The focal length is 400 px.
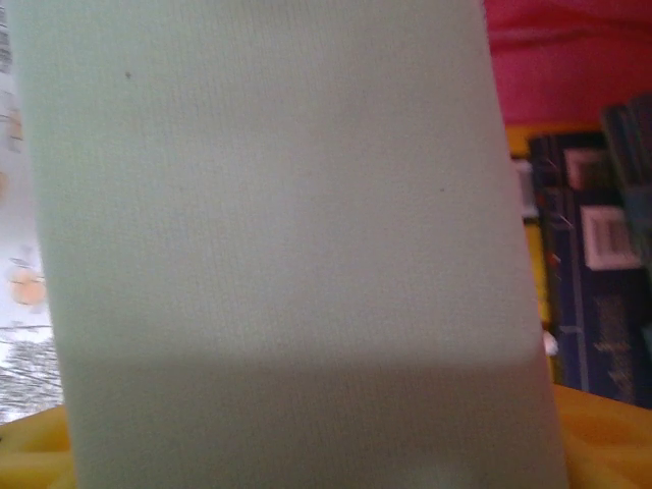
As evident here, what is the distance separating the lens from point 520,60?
0.21 metres

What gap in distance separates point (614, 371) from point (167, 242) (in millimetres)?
213

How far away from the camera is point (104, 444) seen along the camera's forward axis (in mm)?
50

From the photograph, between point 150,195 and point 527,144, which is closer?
point 150,195

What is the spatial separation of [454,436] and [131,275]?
0.05 metres

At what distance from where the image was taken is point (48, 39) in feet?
0.16

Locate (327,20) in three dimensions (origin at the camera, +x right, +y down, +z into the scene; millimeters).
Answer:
(0, -30, 52)

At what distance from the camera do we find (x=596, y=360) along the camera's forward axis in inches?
7.30

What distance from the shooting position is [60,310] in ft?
0.16

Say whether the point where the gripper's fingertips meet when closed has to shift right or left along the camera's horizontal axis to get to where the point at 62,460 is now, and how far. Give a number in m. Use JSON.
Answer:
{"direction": "left", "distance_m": 0.041}

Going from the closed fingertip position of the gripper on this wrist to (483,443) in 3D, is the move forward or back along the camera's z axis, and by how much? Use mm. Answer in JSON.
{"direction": "back", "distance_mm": 41}

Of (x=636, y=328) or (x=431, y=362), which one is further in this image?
(x=636, y=328)

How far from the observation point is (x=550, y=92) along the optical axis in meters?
0.21

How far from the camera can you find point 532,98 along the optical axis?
0.21 m

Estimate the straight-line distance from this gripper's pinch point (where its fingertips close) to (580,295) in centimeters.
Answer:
15.3

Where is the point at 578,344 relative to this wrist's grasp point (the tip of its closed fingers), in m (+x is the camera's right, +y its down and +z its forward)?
(0.117, 0.013, 0.093)

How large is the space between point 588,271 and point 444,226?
176mm

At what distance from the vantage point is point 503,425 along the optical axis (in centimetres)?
5.3

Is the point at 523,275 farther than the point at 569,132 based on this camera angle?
No

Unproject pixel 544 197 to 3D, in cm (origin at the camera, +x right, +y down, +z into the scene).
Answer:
(10.9, -2.4, 19.9)

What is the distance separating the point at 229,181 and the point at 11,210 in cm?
21.3

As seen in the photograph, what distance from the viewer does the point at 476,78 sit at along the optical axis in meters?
0.05

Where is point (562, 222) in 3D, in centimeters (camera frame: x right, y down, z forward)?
(11.6, -1.1, 19.5)

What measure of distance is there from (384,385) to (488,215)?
0.088 feet
